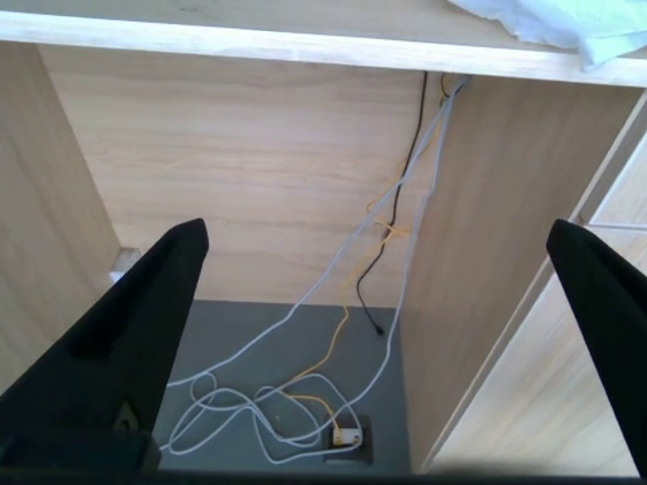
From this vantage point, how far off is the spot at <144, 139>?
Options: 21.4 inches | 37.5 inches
37.5 inches
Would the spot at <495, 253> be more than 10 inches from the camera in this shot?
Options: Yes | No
Yes
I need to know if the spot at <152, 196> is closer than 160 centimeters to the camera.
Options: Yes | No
Yes
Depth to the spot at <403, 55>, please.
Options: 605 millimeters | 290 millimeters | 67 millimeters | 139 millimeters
290 millimeters
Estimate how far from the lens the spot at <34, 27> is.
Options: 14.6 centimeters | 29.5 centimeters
29.5 centimeters
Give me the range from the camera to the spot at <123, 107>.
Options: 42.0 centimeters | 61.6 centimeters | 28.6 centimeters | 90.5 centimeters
90.5 centimeters
